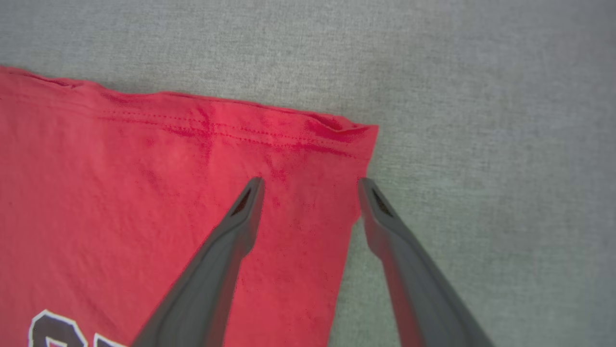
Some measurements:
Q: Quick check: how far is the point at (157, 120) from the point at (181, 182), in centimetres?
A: 4.4 centimetres
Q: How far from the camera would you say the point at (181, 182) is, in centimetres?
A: 14.9 centimetres
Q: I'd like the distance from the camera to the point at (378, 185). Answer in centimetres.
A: 13.6 centimetres
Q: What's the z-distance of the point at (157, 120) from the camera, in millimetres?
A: 151 millimetres
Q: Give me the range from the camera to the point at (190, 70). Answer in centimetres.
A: 15.1 centimetres
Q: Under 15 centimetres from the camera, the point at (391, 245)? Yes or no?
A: yes
